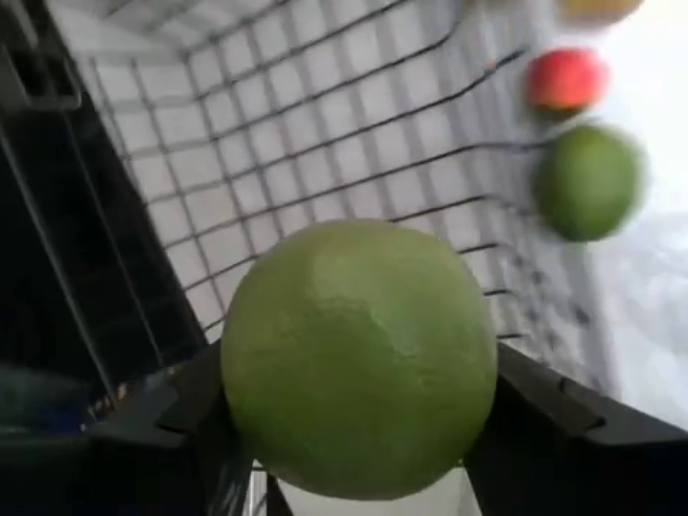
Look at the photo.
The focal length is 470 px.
A grasp on the small red tomato requires a jaw opening of about 3 centimeters.
